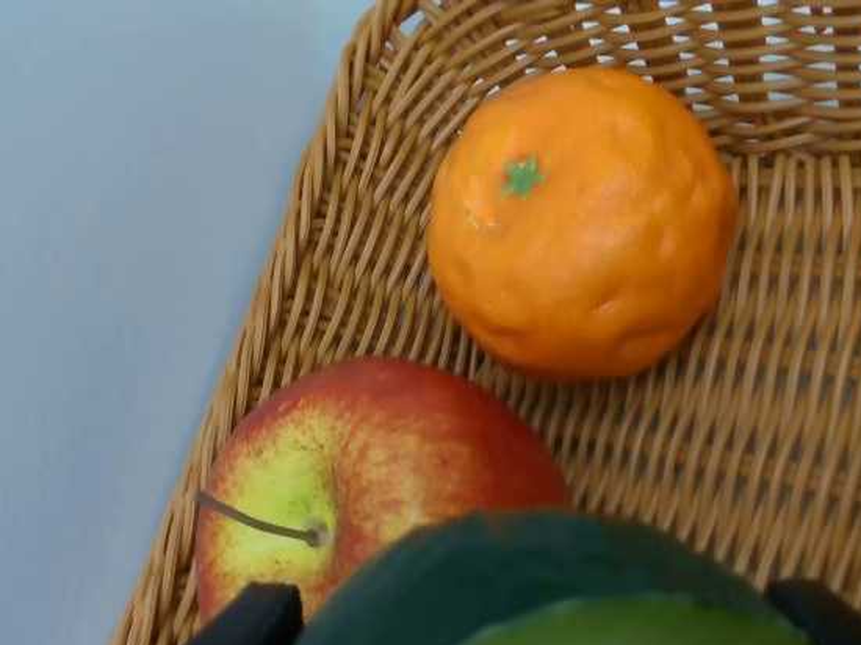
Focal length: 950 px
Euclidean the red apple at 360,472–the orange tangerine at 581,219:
6.3 centimeters
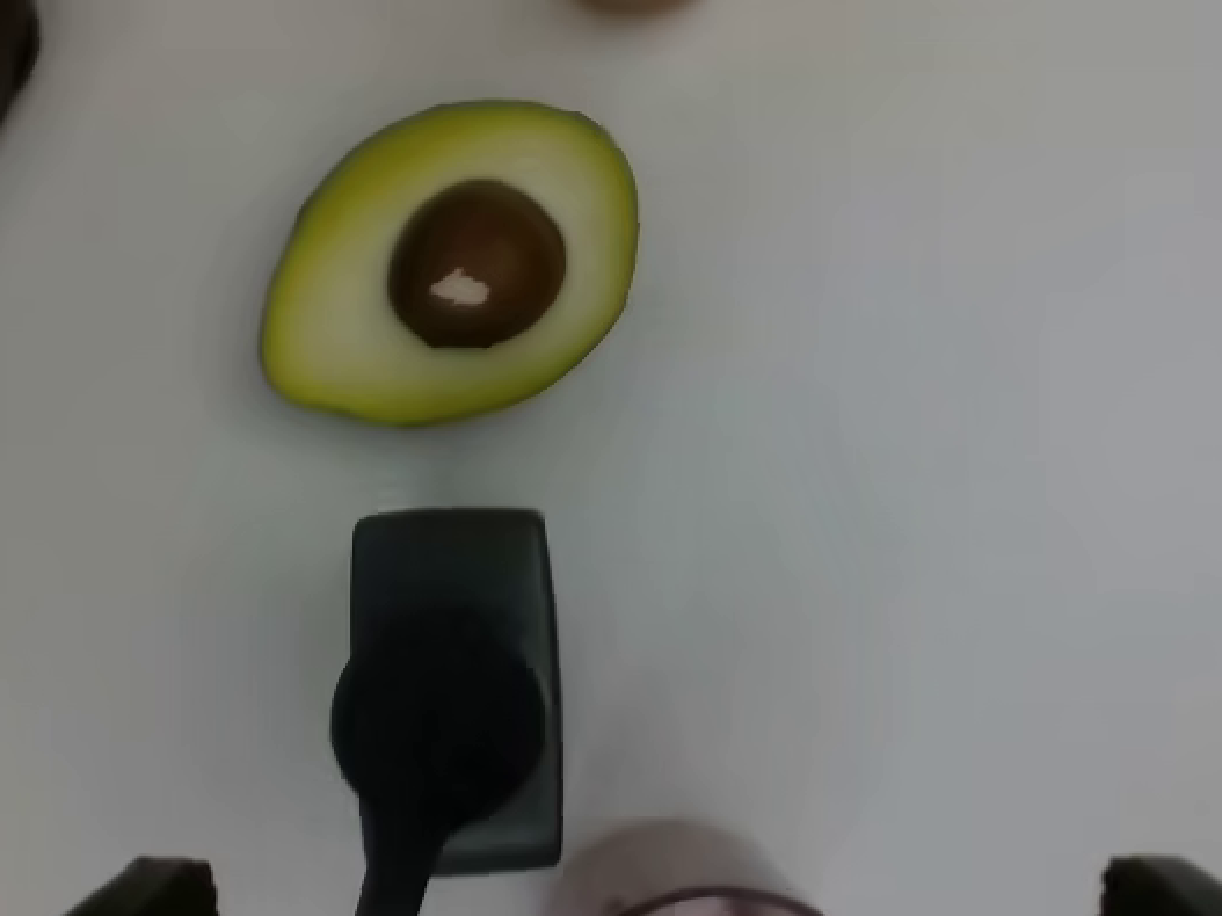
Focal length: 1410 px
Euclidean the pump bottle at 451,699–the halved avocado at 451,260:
12.1 centimeters
